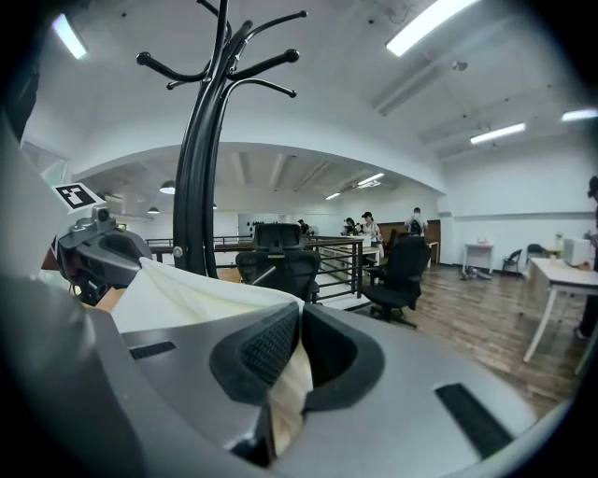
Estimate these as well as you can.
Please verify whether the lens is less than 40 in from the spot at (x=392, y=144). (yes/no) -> no
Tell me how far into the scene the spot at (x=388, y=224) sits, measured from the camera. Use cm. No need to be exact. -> 489
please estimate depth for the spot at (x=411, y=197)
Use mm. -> 4001
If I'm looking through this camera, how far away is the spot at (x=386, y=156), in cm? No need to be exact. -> 200
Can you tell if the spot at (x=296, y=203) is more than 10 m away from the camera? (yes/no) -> no
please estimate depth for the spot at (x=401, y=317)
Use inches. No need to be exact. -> 50
